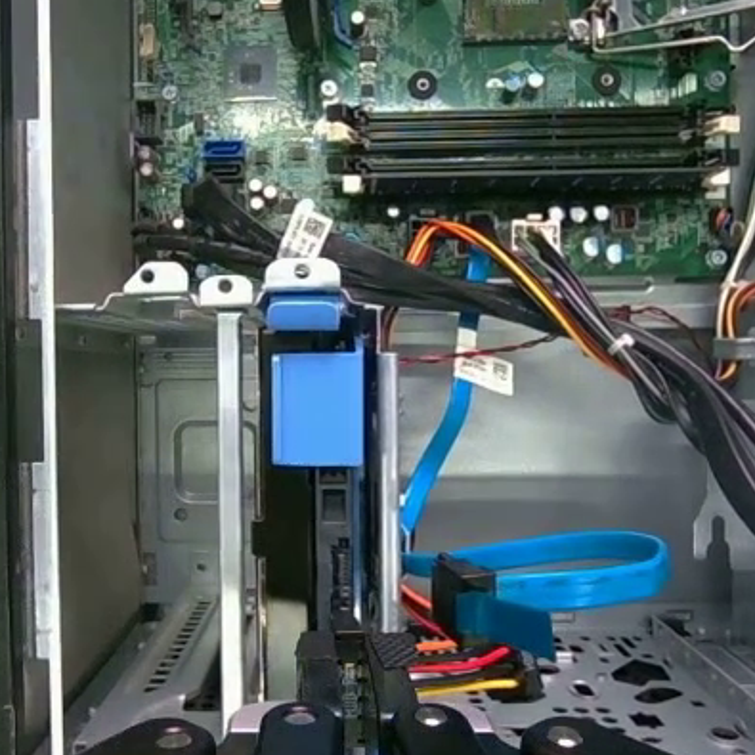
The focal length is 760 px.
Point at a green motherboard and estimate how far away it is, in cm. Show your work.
Location: (446, 8)
Opposite edges: (137, 84), (729, 95)
Apparent span = sqrt((729 - 137)^2 + (95 - 84)^2) = 592 px
Physical span ≈ 24.3 cm
Distance = focal length * physical span / apparent span = 760 * 24.3 / 592 = 31.2 cm
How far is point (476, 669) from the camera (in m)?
0.177
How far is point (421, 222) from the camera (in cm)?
29.1
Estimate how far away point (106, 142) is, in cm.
27.0
